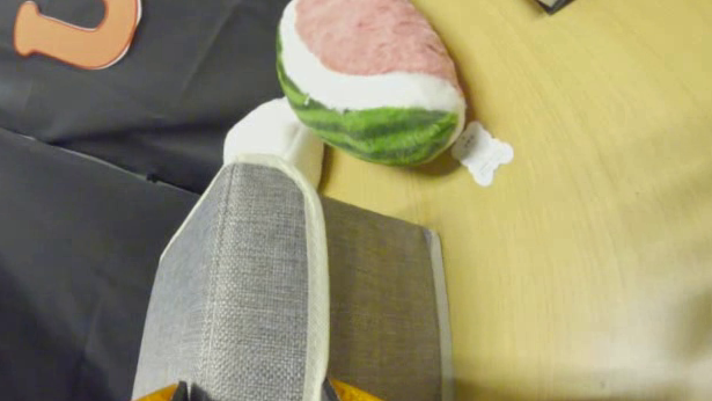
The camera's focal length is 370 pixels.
<question>For the storage box at [386, 292] and the plush watermelon at [371, 72], which is farther from the camera?</question>
<answer>the plush watermelon</answer>
<question>How far apart, point to point, are the storage box at [386, 292] and pixel [102, 165]? Roughly is fine. Don't use digits.</question>
<answer>ninety-two centimetres</answer>
<question>Who is nearer to the camera, pixel [0, 395] or pixel [274, 323]?</question>
<answer>pixel [274, 323]</answer>
